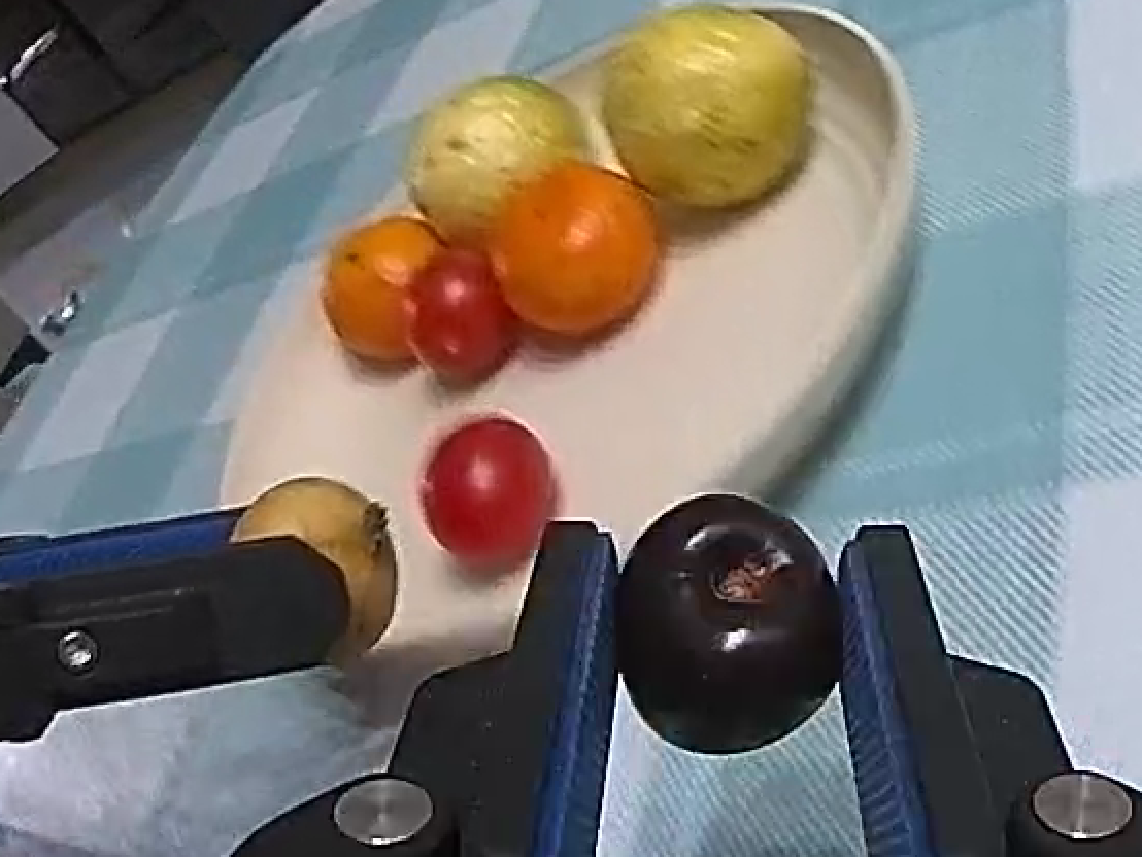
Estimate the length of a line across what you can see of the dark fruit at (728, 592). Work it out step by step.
Physical span ~ 2.5 cm
Edges: (728, 495), (728, 750)
Span in pixels = 750 - 495 = 255 px
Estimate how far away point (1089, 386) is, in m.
0.218
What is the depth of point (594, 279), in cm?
28.8
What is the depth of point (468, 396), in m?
0.317
